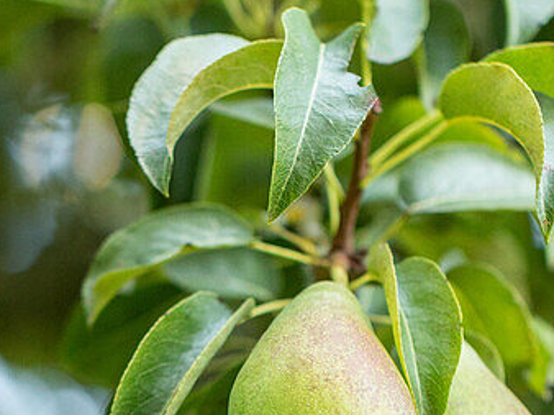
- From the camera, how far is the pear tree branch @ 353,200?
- Roughly 69.2 cm.
